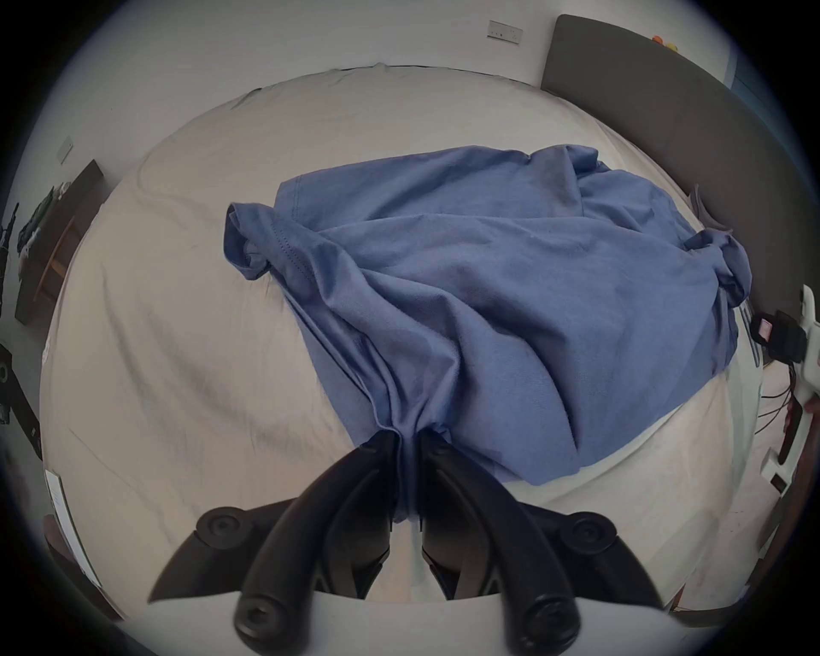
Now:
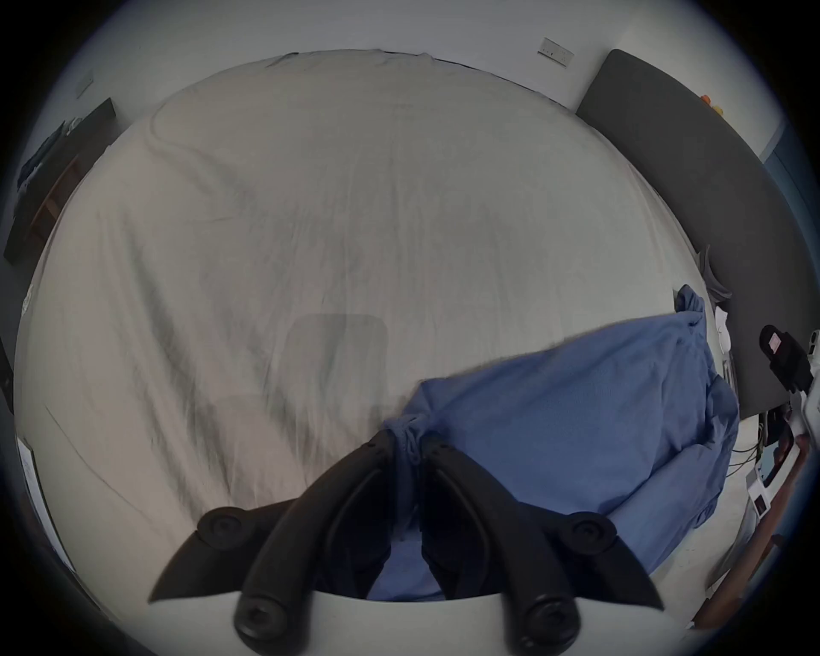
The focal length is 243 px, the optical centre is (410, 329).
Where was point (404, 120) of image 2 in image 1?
[348, 129]
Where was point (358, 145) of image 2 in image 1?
[303, 161]
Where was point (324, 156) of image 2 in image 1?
[274, 178]
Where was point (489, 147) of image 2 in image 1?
[430, 133]
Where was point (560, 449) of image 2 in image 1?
[532, 409]
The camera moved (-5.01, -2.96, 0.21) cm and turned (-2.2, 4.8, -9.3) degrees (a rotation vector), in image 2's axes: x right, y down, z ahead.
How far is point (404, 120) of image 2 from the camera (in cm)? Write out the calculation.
In image 1: (348, 129)
Lens distortion: too large to triangulate
Estimated depth ~ 22.3 cm
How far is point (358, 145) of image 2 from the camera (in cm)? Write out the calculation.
In image 1: (303, 161)
Lens distortion: too large to triangulate
Estimated depth ~ 18.6 cm
